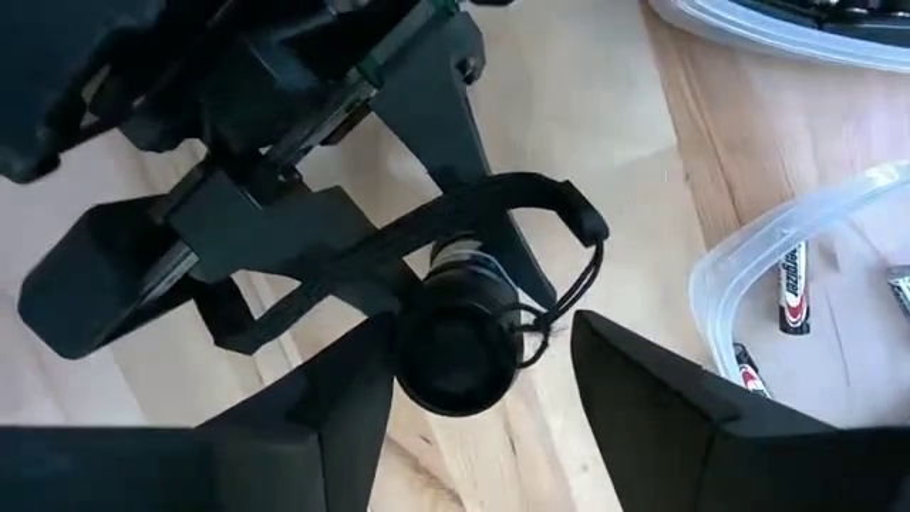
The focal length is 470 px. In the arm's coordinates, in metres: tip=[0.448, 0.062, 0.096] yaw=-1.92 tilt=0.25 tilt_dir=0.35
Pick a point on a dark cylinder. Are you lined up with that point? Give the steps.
Dark cylinder: at (459, 347)
Going straight down, the gripper lands at: (498, 335)
Gap right in the image ≈ -0.006 m
Gap up in the image ≈ 0.002 m
Image right, in the arm's axes = (cos(yaw), sin(yaw)) = (cos(-1.92), sin(-1.92)) = (-0.342, -0.940)
Image up, in the arm's axes = (-sin(yaw), cos(yaw)) = (0.940, -0.342)
Move = gap right × image right + gap up × image up = -0.006 × (-0.342, -0.940) + 0.002 × (0.940, -0.342) = (0.004, 0.005) m
New position = tip + move = (0.448, 0.062) + (0.004, 0.005) = (0.452, 0.067) m
Distance to move = √(0.004² + 0.005²) = 0.006 m
Lined up (within 0.02 m)? 0.006 < 0.02, so yes
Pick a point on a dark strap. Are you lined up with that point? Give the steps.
Dark strap: at (447, 218)
Going straight down, the gripper lands at: (498, 335)
Gap right in the image ≈ -0.015 m
Gap up in the image ≈ 0.026 m
Image right, in the arm's axes = (cos(yaw), sin(yaw)) = (cos(-1.92), sin(-1.92)) = (-0.342, -0.940)
Image up, in the arm's axes = (-sin(yaw), cos(yaw)) = (0.940, -0.342)
Move = gap right × image right + gap up × image up = -0.015 × (-0.342, -0.940) + 0.026 × (0.940, -0.342) = (0.030, 0.005) m
New position = tip + move = (0.448, 0.062) + (0.030, 0.005) = (0.478, 0.067) m
Distance to move = √(0.030² + 0.005²) = 0.030 m
Lined up (within 0.02 m)? 0.030 ≥ 0.02, so no
